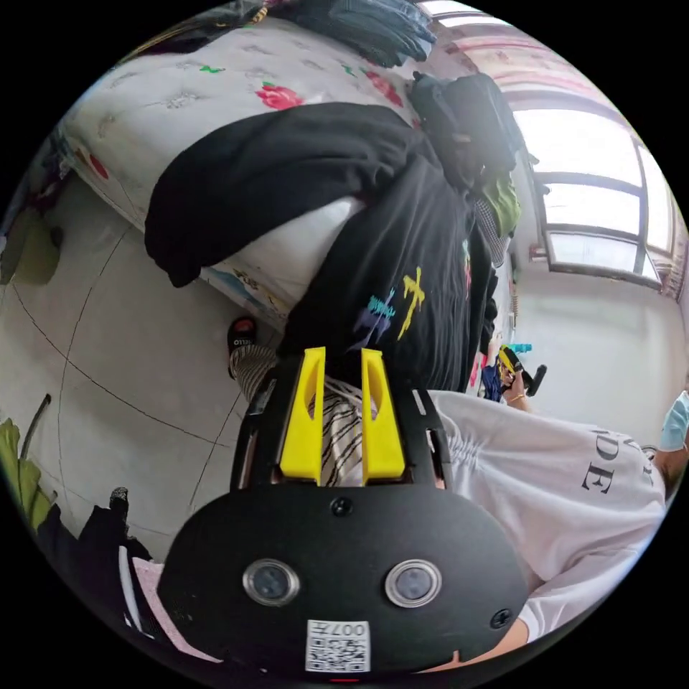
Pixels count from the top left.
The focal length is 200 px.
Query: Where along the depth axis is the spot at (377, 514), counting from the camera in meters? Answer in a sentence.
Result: The spot at (377, 514) sits about 0.044 meters away.
